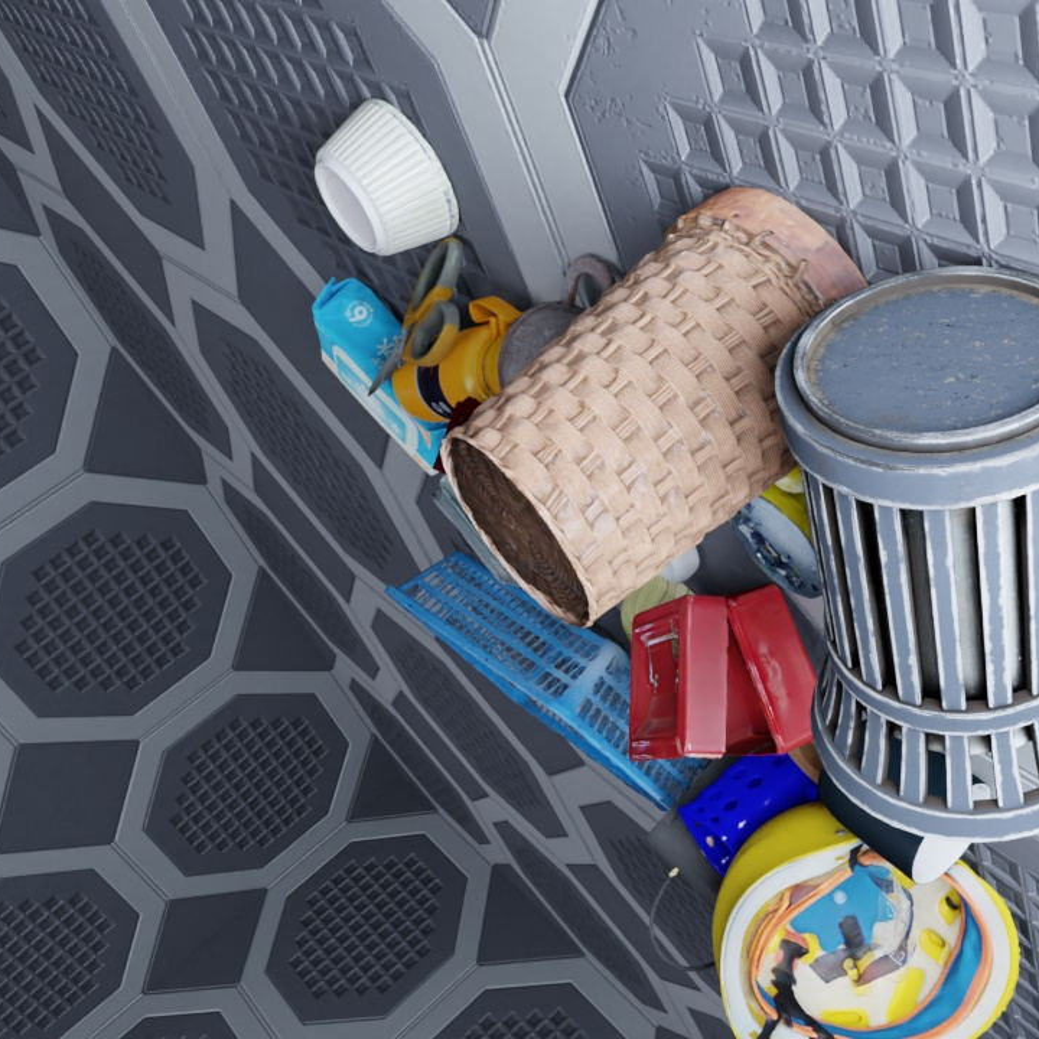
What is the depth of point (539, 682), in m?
1.333
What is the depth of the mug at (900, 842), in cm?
95.7
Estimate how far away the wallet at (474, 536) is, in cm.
132.1
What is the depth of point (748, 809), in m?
1.113
